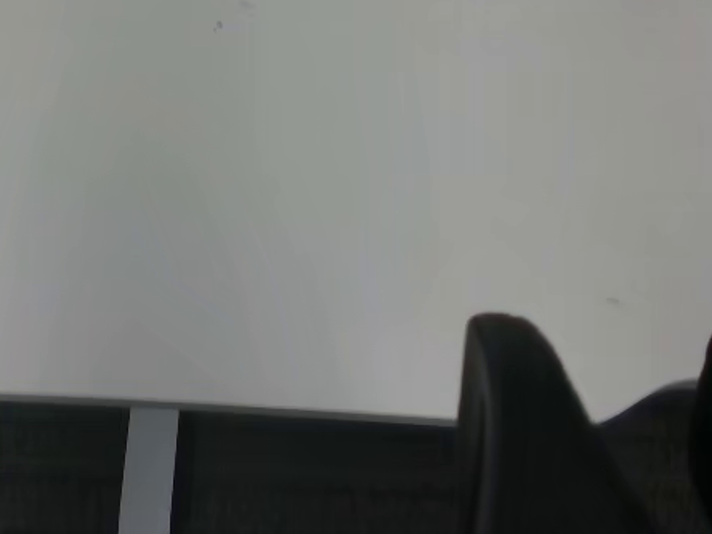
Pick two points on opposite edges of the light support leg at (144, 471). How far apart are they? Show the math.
Physical size ≈ 6.0 cm
Edge pixels: (124, 469), (174, 474)
Apparent size = √((174 - 124)² + (474 - 469)²) = 50 px
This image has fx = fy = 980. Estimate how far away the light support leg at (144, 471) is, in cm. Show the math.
Depth = focal length × physical size / apparent size = 980 × 6.0 / 50 = 117.6 cm
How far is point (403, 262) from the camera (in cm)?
49.4
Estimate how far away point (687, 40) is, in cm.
54.6
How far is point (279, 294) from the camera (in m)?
0.487
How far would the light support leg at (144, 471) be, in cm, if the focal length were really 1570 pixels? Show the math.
Depth = focal length × physical size / apparent size = 1570 × 6.0 / 50 = 188.4 cm
